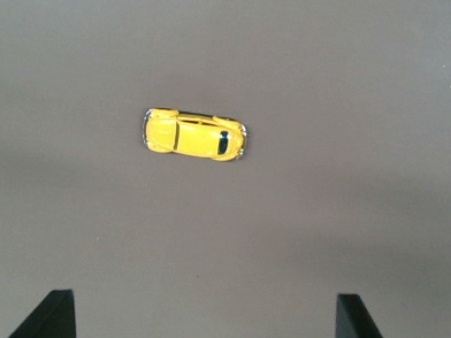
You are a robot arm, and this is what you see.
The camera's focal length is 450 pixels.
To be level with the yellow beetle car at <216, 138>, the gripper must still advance 307 mm.
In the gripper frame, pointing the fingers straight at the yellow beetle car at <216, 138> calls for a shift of 9 mm left and 27 mm up.
